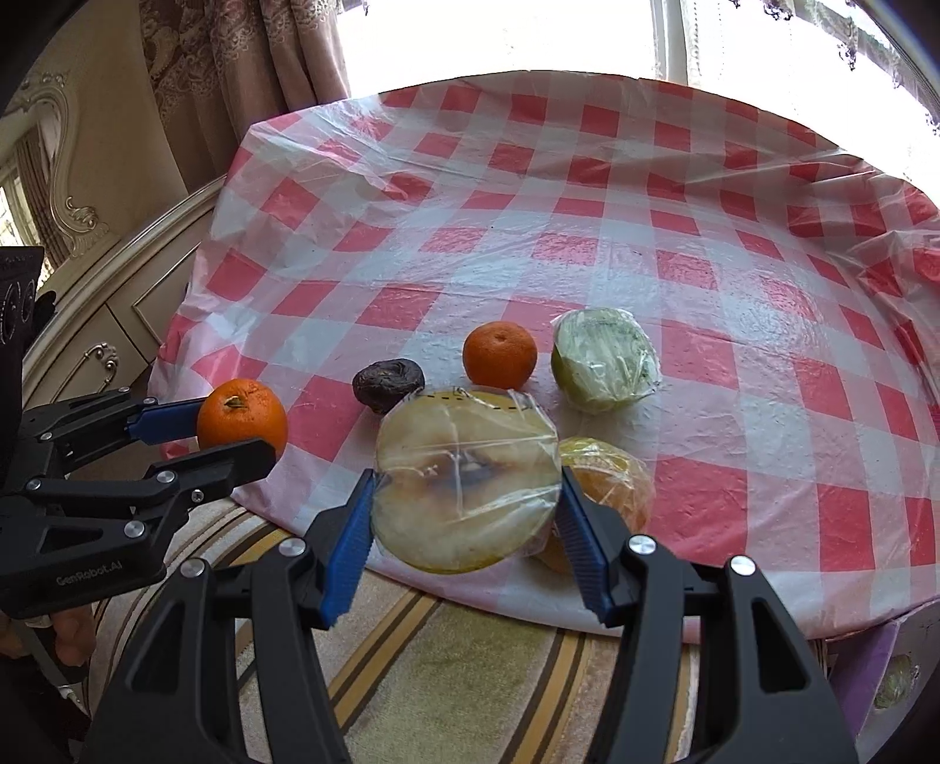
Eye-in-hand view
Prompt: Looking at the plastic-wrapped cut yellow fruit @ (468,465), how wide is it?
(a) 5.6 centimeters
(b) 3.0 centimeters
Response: a

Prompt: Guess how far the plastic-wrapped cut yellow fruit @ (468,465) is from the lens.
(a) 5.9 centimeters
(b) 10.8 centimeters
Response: b

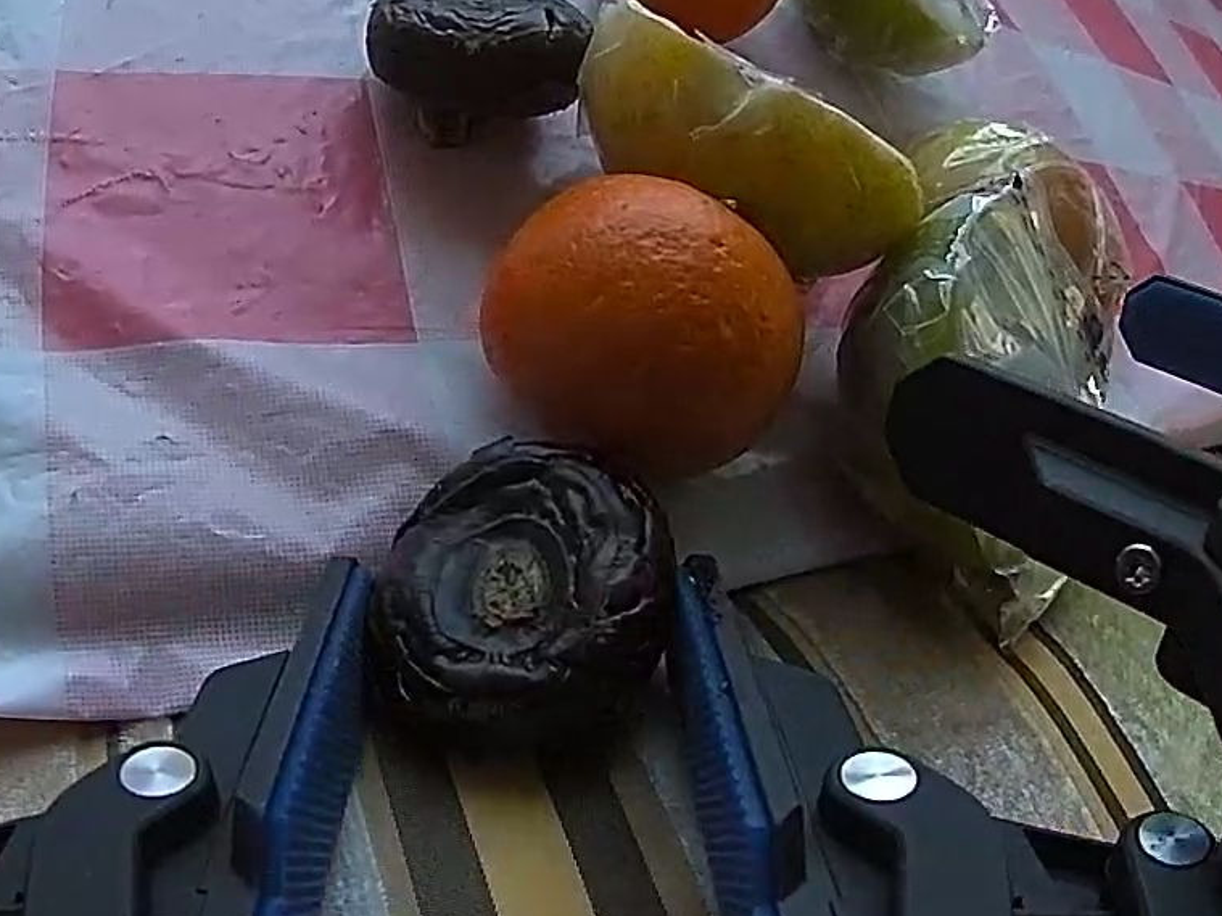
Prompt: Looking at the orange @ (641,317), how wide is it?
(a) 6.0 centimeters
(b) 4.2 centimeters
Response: b

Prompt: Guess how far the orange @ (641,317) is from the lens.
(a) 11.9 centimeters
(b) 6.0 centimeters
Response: a

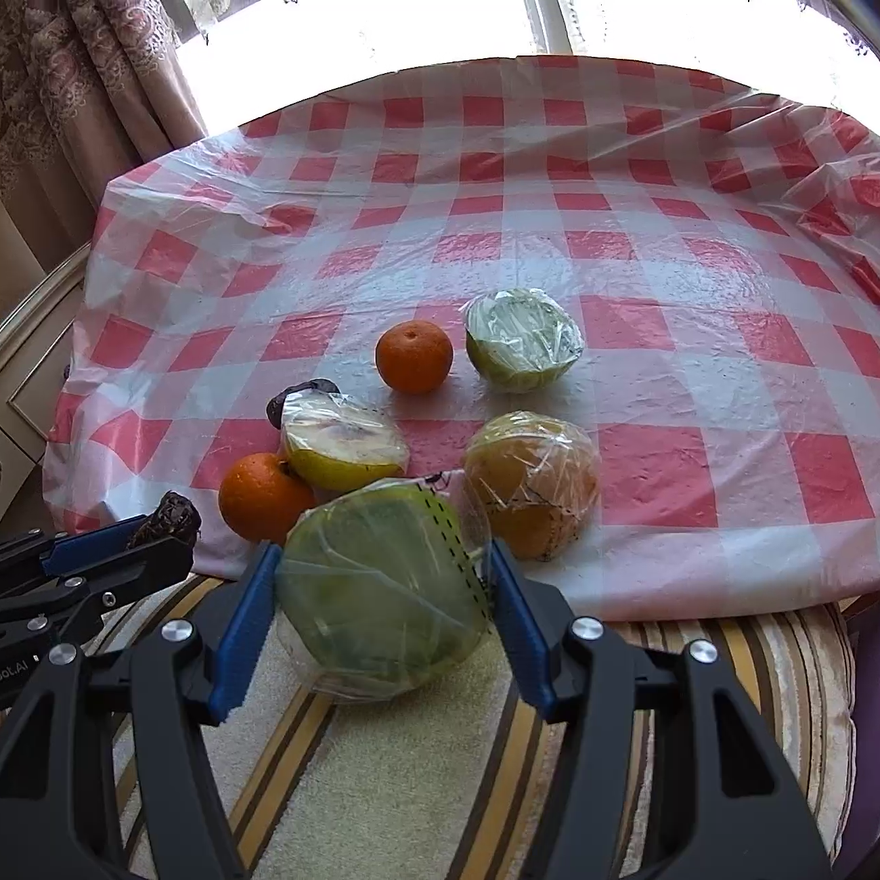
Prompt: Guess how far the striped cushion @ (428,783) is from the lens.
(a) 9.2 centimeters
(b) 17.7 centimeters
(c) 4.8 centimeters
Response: a

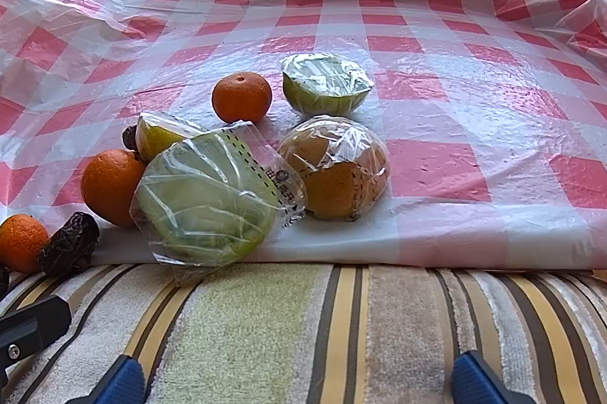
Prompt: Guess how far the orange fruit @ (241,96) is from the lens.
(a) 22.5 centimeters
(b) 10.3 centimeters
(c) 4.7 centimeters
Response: a

